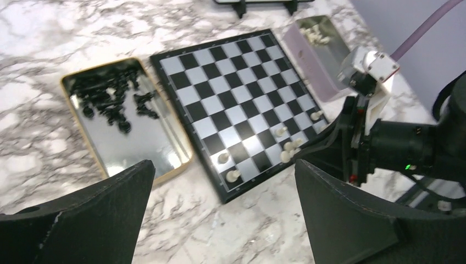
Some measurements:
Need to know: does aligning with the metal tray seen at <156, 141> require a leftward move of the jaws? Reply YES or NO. YES
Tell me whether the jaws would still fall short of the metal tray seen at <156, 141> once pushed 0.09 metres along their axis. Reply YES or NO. YES
